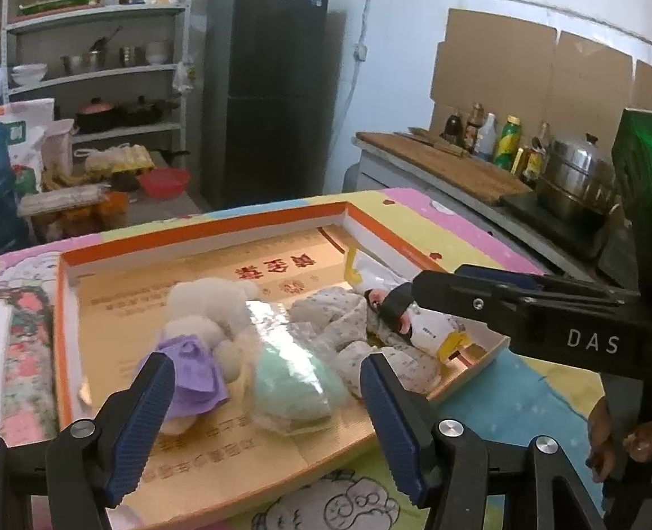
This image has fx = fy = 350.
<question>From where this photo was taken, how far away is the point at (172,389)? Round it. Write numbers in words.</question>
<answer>Ten centimetres.</answer>
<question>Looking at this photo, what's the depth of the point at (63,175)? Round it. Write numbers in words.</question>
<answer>Ninety-eight centimetres.</answer>
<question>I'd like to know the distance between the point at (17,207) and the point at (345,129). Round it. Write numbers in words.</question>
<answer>One hundred eighty centimetres.</answer>
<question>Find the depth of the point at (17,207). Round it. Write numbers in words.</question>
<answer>Sixty-four centimetres.</answer>
